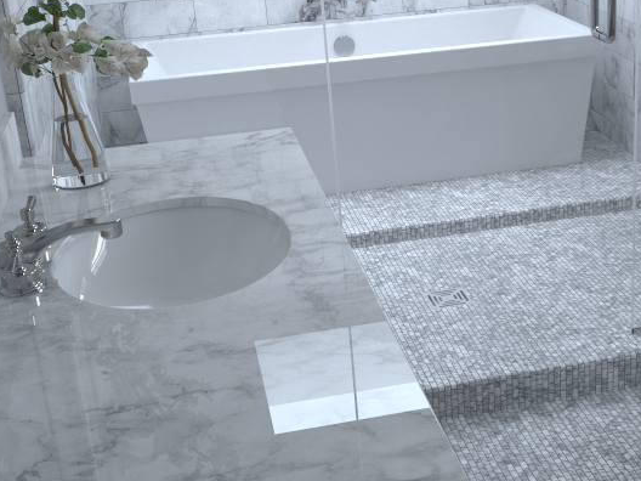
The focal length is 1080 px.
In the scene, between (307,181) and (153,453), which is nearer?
(153,453)

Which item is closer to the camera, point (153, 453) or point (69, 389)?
point (153, 453)

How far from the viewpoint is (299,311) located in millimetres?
1631

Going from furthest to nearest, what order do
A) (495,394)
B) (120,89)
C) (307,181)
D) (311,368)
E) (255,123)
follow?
(120,89) > (255,123) > (495,394) > (307,181) > (311,368)

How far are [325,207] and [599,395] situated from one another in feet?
4.32

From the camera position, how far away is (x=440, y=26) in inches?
251

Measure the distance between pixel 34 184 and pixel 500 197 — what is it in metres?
3.55

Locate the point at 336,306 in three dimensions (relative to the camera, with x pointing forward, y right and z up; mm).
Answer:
(1636, 26, -100)

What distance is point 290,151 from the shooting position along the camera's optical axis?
7.94 ft

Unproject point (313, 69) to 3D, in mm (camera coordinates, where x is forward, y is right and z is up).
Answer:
(5660, -33, 895)

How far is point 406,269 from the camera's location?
5123mm

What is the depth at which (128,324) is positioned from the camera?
1.64m

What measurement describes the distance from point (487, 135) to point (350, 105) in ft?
2.50

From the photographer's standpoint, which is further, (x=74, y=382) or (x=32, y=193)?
(x=32, y=193)

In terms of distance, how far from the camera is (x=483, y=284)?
4.97 metres

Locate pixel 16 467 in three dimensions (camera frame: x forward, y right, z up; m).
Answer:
(1.31, -0.35, -0.26)

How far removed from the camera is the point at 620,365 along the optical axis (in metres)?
2.98

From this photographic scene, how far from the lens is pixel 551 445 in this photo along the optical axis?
9.14 feet

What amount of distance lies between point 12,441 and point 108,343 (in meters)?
0.26

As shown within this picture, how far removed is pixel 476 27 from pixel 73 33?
4.58 metres

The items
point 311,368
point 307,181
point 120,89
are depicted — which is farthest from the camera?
point 120,89

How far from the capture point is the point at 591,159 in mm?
5977

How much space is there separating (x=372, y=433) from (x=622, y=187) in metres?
4.69
